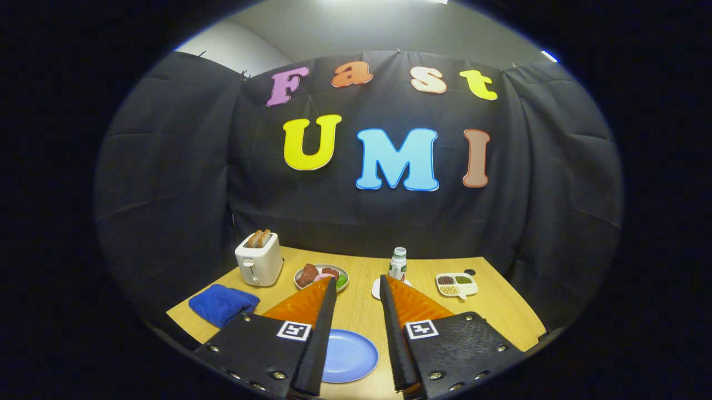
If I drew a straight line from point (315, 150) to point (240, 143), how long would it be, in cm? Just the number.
52.2
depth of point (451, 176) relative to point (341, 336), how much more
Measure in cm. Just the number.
35.1
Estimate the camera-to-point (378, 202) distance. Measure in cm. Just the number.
76.5
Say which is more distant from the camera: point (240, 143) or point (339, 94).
point (240, 143)
